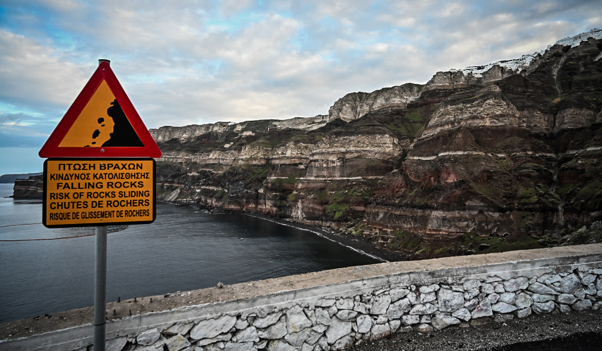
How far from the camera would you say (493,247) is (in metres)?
29.9

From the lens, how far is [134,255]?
4016 cm

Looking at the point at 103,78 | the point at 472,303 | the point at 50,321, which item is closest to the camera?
the point at 103,78

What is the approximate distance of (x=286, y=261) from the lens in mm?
37625

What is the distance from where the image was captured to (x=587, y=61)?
47719mm

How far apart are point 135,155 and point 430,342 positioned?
5507mm

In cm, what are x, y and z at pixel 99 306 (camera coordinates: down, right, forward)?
(118, -181, 262)

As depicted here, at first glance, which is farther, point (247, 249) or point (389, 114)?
point (389, 114)

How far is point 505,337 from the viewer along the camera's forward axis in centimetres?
534

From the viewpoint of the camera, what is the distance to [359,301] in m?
5.10

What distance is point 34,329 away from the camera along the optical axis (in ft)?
12.0

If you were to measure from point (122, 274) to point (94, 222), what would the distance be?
36545mm

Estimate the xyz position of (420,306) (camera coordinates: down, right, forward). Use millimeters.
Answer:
(2414, 2201, 5383)

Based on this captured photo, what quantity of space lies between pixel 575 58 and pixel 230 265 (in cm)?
6537

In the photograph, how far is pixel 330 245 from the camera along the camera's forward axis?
44.8m

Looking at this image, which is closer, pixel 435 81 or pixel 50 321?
pixel 50 321

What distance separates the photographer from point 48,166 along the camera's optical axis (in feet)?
8.61

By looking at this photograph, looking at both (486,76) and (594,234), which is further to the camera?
(486,76)

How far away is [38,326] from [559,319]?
28.8 ft

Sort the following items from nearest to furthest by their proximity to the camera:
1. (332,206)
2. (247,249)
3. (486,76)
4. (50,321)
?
(50,321)
(247,249)
(332,206)
(486,76)

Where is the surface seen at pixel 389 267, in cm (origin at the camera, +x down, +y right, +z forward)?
(183, 175, 580)

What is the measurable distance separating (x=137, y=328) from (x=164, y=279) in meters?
31.4

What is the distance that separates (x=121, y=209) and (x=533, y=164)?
4473 cm
